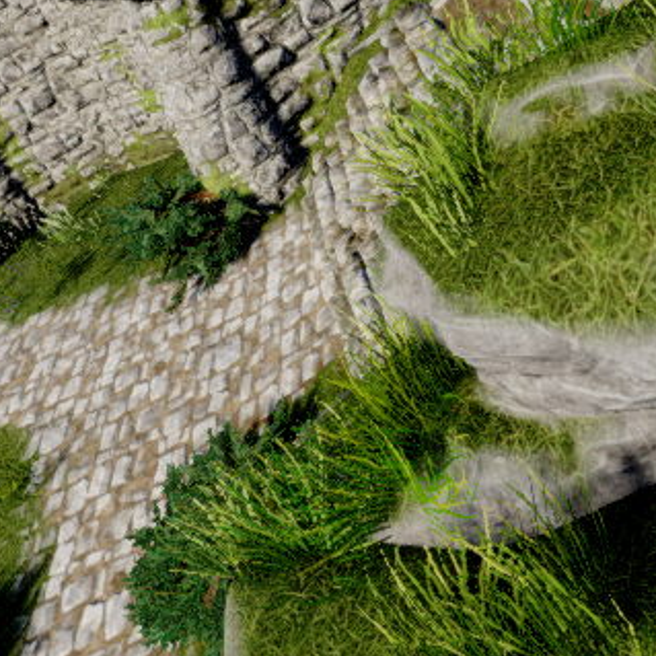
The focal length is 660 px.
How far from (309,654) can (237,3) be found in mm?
8608

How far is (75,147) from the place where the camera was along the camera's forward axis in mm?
15592

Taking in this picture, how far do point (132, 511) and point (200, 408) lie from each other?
50.2 inches

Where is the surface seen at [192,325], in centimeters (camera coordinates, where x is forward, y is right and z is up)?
(1006, -184, 13)

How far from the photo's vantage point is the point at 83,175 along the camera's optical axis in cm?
1593

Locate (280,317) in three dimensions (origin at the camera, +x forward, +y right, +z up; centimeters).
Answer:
(891, -55, 20)

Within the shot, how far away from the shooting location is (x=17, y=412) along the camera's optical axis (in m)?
11.1

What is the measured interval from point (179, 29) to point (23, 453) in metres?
6.22

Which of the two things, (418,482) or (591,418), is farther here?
(418,482)

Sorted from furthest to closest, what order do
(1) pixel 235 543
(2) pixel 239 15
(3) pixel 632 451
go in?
(2) pixel 239 15, (1) pixel 235 543, (3) pixel 632 451

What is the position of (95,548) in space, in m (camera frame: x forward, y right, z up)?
(8.56, -2.45, -2.30)

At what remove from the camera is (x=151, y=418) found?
368 inches

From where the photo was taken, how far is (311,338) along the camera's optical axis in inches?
323

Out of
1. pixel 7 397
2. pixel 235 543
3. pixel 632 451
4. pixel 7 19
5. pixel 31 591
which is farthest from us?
pixel 7 19

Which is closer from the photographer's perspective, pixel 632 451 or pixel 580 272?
pixel 580 272

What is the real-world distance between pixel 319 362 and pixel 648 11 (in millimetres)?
5361

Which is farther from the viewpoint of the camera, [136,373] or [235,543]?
[136,373]

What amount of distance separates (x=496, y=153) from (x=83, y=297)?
984cm

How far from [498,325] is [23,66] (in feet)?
48.6

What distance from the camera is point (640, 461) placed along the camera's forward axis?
342cm

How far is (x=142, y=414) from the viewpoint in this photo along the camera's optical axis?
9499 mm

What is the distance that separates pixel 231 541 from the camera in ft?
15.6

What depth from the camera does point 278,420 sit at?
7.24 meters
